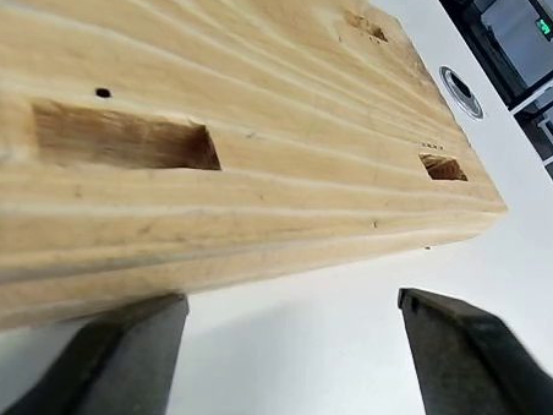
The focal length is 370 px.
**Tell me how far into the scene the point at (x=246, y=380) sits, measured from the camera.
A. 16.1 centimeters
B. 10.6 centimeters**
B

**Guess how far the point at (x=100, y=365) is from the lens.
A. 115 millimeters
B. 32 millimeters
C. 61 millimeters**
C

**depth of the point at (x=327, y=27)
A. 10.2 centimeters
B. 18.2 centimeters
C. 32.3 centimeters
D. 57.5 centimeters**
B

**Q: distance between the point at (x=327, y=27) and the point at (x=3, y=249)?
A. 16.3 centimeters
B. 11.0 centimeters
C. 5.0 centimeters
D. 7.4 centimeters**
A

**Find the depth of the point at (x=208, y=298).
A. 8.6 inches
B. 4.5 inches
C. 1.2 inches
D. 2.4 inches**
B

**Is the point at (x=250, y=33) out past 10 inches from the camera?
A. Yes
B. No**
B

